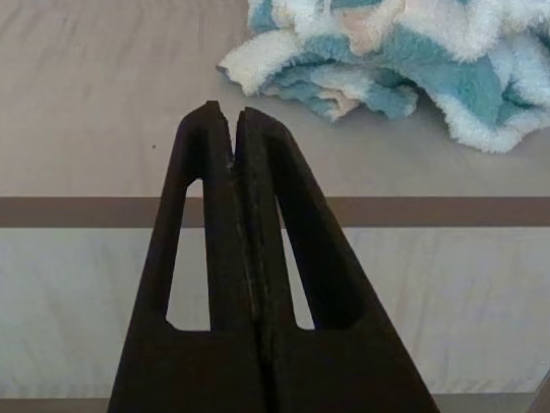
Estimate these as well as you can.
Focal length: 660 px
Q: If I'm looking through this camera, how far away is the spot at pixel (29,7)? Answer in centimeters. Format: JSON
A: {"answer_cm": 43.8}
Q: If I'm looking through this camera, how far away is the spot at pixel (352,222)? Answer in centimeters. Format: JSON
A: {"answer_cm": 31.9}
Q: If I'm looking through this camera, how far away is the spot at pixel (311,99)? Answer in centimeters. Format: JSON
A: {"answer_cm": 35.9}
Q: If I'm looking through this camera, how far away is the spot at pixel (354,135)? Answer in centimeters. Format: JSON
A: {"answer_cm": 35.2}
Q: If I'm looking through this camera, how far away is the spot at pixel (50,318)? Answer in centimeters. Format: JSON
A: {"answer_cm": 34.5}
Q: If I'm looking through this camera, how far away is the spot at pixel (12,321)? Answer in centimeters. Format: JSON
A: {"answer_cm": 34.2}
